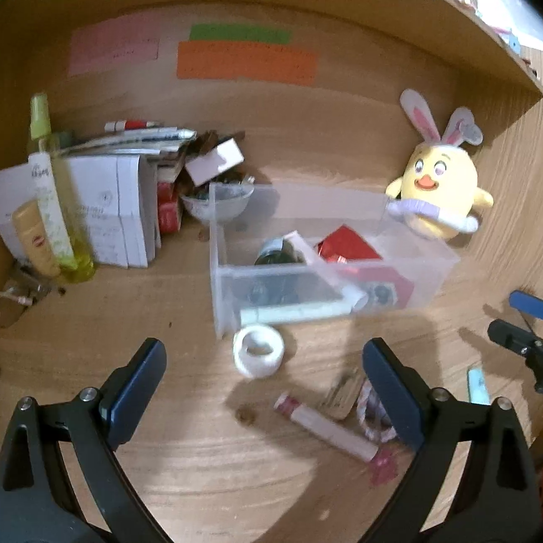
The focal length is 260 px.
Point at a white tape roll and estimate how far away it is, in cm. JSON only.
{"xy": [254, 338], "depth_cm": 20.3}
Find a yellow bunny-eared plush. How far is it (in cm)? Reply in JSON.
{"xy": [440, 176], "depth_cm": 32.6}
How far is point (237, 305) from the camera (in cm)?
19.6
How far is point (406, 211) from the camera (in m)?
0.303
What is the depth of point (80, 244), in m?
0.242
